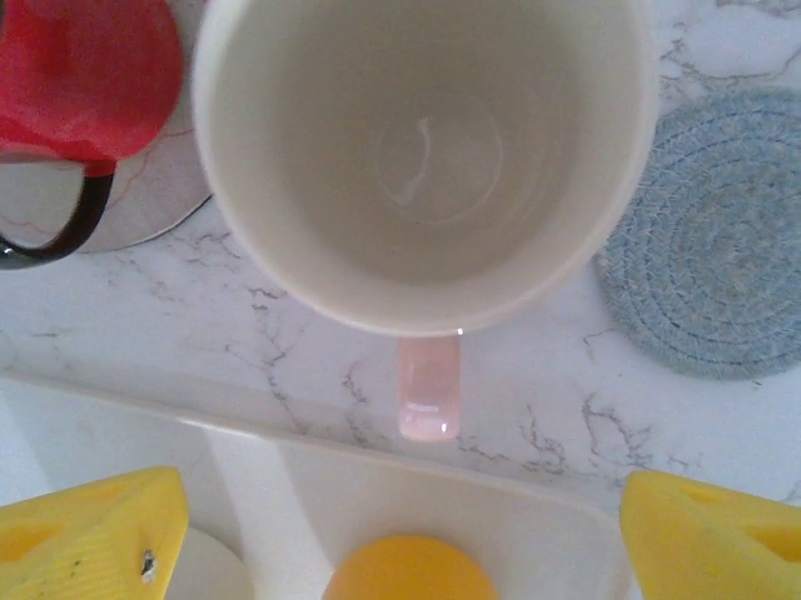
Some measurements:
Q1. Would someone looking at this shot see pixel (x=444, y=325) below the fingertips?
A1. no

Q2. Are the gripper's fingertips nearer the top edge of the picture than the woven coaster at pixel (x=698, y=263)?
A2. no

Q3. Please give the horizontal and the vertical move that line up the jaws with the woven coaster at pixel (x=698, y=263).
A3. 112 millimeters right; 8 millimeters up

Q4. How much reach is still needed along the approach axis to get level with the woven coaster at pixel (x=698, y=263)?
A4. ~107 millimeters

